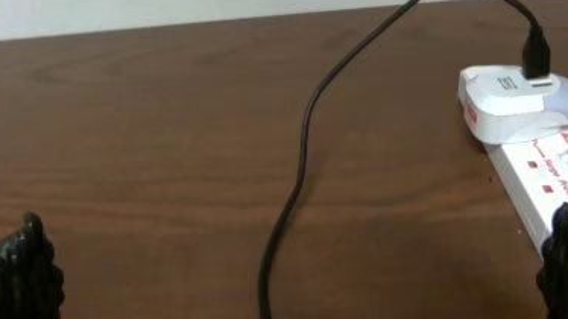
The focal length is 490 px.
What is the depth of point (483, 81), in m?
0.336
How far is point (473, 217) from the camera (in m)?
0.312
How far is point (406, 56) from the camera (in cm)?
49.1
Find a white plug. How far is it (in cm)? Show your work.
Location: (520, 108)
Edge pixels: (519, 67), (519, 142)
Span in pixels = 142 - 67 = 75 px
Physical span ~ 5.1 cm
Distance from the camera = focal length * physical span / span in pixels = 490 * 5.1 / 75 = 33.3 cm
